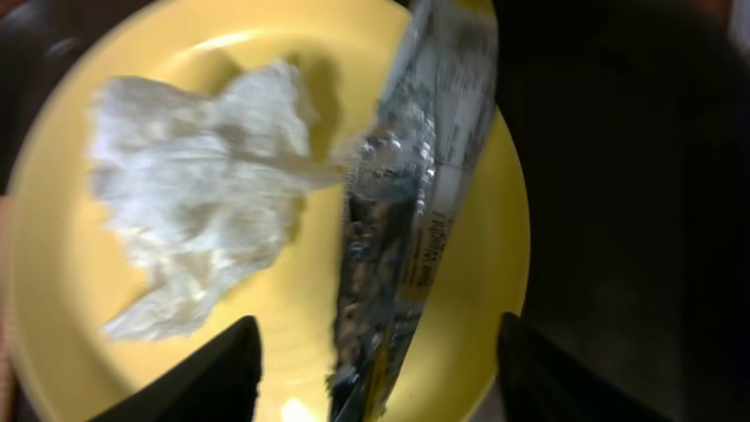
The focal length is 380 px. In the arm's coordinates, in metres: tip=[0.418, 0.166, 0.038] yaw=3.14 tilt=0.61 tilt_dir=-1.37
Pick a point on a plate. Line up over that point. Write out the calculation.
Plate: pixel (185, 42)
Spot straight below the gripper: (370, 349)
Offset right in the image ≈ -0.074 m
Offset up in the image ≈ 0.104 m
Image right, in the arm's axes = (cos(yaw), sin(yaw)) = (cos(3.14), sin(3.14)) = (-1.000, 0.002)
Image up, in the arm's axes = (-sin(yaw), cos(yaw)) = (-0.002, -1.000)
Move = offset right × image right + offset up × image up = -0.074 × (-1.000, 0.002) + 0.104 × (-0.002, -1.000) = (0.074, -0.104) m
Target = tip + move = (0.418, 0.166) + (0.074, -0.104) = (0.492, 0.062) m
Length of the move = √(0.074² + (-0.104)²) = 0.128 m
Lined up already (within 0.02 m)? 0.128 ≥ 0.02, so no
